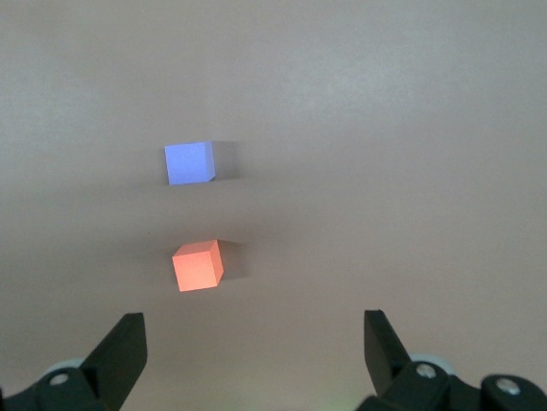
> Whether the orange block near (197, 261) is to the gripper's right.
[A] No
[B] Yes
A
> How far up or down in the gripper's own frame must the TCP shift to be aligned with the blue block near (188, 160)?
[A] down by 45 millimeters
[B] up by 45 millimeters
B
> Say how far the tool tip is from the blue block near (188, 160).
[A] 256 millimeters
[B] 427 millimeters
B
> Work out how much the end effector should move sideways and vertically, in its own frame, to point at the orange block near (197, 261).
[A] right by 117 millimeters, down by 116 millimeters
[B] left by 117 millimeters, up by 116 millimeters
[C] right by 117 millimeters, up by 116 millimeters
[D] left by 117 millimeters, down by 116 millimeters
D
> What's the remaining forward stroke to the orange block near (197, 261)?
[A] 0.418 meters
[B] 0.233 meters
A
